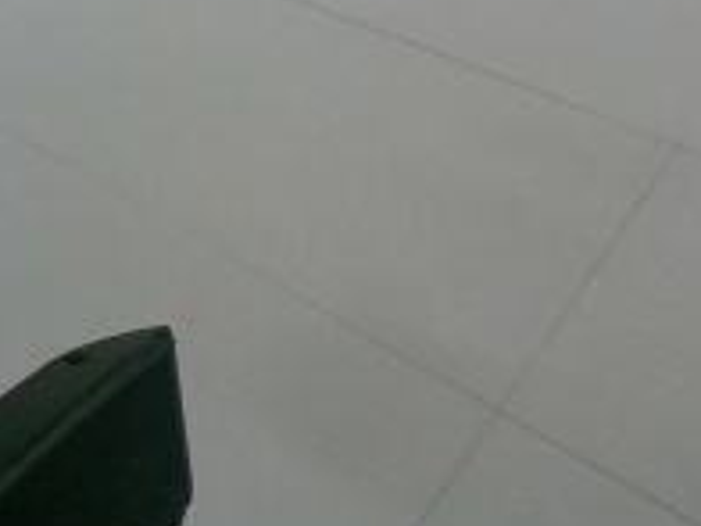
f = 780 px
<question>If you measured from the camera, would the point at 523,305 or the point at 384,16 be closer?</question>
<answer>the point at 523,305</answer>
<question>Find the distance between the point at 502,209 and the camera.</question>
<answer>21.5 centimetres</answer>
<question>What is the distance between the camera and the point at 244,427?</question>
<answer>20.1 centimetres</answer>
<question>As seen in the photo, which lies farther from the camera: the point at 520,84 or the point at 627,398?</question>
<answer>the point at 520,84</answer>
